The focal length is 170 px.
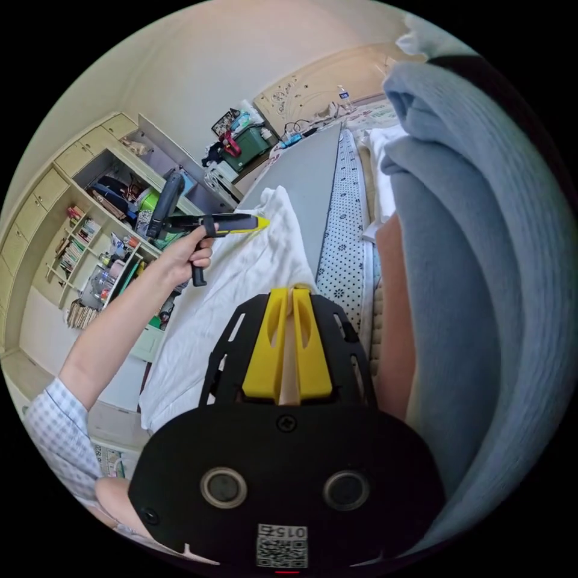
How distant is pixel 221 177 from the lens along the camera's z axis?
1872 millimetres

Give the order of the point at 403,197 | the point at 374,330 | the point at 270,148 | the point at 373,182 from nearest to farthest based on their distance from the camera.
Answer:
1. the point at 403,197
2. the point at 374,330
3. the point at 373,182
4. the point at 270,148

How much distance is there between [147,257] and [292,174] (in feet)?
8.703

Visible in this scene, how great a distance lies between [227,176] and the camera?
1902mm

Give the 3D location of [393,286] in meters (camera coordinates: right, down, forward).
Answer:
(0.063, -0.005, 0.095)

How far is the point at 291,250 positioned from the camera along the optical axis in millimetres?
295

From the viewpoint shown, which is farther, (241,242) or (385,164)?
(241,242)

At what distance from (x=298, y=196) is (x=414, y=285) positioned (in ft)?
1.532

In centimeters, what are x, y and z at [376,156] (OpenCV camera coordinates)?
(18.5, -30.1, 27.3)

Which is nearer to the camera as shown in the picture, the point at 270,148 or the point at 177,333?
the point at 177,333

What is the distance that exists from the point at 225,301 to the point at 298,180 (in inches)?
18.80

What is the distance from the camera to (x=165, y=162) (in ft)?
6.818

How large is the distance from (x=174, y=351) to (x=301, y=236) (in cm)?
44.9

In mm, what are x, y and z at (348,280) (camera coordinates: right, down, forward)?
(76, -19, 220)

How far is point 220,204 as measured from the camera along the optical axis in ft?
9.837

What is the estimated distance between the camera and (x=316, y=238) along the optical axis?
0.298 m

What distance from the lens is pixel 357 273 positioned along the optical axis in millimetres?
217

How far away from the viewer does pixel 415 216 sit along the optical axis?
0.061 m

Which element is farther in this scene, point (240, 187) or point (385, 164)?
point (240, 187)

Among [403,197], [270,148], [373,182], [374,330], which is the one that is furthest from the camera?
[270,148]

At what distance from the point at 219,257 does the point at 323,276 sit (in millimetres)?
416

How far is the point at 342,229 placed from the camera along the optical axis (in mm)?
273

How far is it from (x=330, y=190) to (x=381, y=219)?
0.221m
